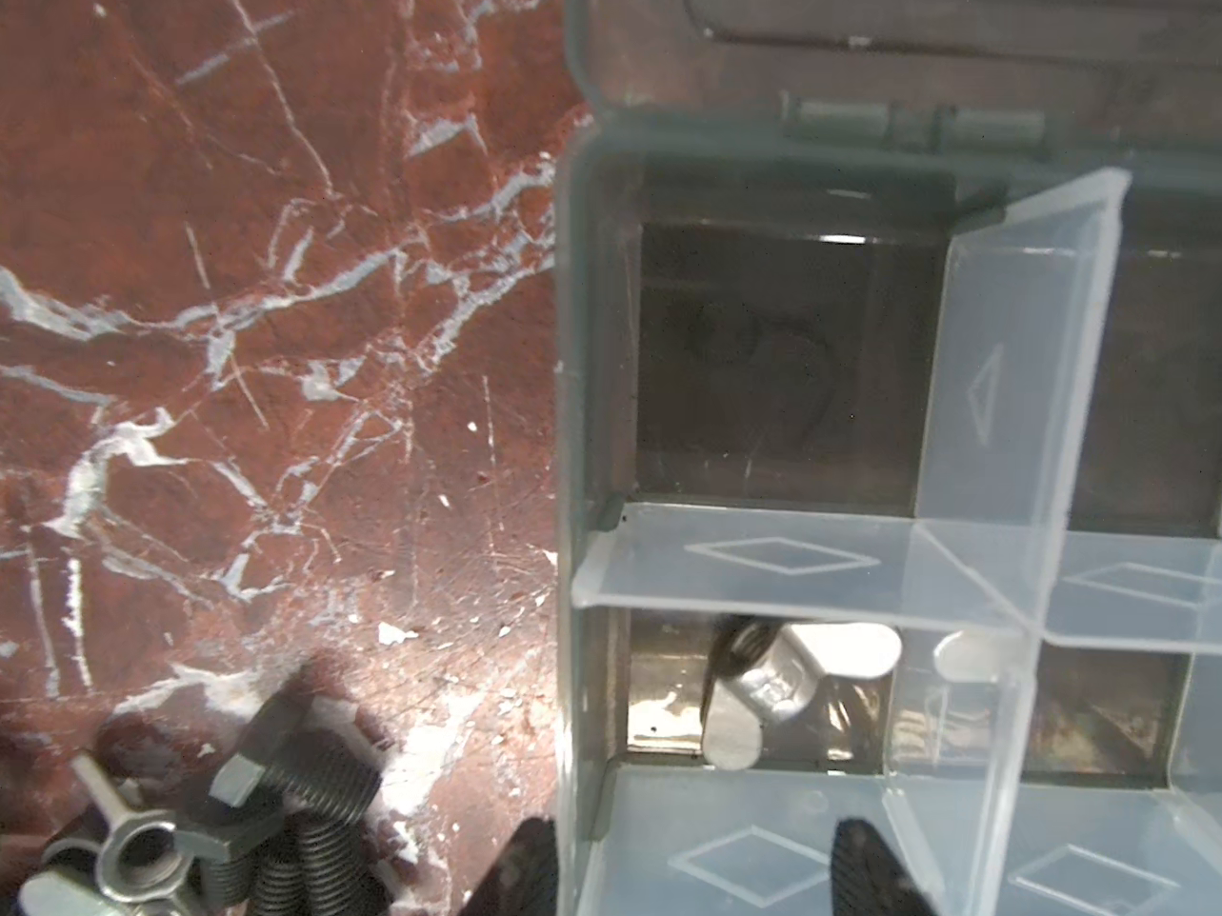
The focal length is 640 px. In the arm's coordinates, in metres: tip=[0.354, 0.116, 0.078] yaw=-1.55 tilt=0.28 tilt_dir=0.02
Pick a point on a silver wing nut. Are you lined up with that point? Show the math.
Silver wing nut: pixel (774, 687)
Going straight down, the gripper lands at: (694, 645)
Gap right in the picture ~ 0.018 m
Gap up in the picture ~ -0.002 m
Picture right, in the arm's axes = (cos(yaw), sin(yaw)) = (cos(-1.55), sin(-1.55)) = (0.021, -1.000)
Picture up, in the arm's axes = (-sin(yaw), cos(yaw)) = (1.000, 0.021)
Move = gap right * picture right + gap up * picture up = 0.018 * (0.021, -1.000) + (-0.002) * (1.000, 0.021) = (-0.002, -0.018) m
New position = tip + move = (0.354, 0.116) + (-0.002, -0.018) = (0.352, 0.098) m
Length of the move = sqrt((-0.002)**2 + (-0.018)**2) = 0.018 m
Lined up (within 0.02 m)? 0.018 < 0.02, so yes
